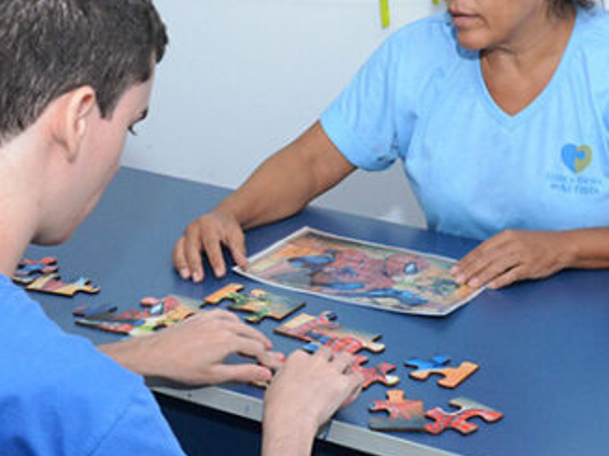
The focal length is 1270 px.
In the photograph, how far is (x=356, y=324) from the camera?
1905 mm

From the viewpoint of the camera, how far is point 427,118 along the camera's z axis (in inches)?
97.5

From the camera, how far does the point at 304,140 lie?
2535 mm

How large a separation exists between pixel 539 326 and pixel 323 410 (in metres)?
0.50

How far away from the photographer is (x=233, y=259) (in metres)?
2.17

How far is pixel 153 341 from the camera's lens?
1.74 m

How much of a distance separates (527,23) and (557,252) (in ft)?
1.50

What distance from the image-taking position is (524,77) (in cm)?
240

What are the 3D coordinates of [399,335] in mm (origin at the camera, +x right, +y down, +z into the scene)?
(139, 159, 1876)

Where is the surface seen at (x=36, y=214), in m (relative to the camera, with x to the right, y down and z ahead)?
(-0.27, -0.01, 1.26)

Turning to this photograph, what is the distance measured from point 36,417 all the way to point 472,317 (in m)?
0.99

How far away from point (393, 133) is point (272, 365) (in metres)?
0.93

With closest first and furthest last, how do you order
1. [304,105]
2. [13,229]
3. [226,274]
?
1. [13,229]
2. [226,274]
3. [304,105]

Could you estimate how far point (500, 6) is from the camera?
2292 millimetres

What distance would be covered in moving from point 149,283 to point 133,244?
0.59 ft

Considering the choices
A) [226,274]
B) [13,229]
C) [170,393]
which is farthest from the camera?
[226,274]

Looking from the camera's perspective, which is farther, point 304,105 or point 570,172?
point 304,105

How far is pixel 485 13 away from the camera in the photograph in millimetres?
2302

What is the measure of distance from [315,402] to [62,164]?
0.50m

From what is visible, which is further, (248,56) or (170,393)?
(248,56)

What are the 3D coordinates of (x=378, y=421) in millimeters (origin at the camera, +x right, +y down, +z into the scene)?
(95, 248, 1630)

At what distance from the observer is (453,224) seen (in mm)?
2504

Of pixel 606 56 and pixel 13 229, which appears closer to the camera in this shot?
pixel 13 229
